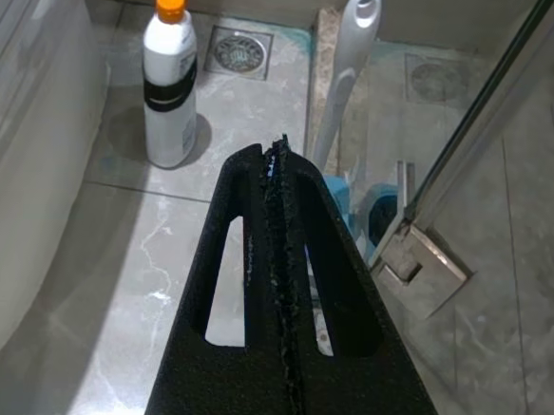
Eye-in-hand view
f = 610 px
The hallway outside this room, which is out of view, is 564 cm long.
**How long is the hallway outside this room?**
564 cm

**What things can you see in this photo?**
I can see a white bottle with an orange cap, floor drains, a white handle, a blue container, a glass panel with a metal hinge, and a black gripper.

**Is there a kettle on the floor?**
No, there is no kettle on the floor.

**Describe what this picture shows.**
A black gripper points down at a grey tiled bathroom floor, with a bottle standing near a drain on one side and a glass panel with a metal hinge on the other.

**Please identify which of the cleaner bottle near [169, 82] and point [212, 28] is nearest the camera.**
the cleaner bottle near [169, 82]

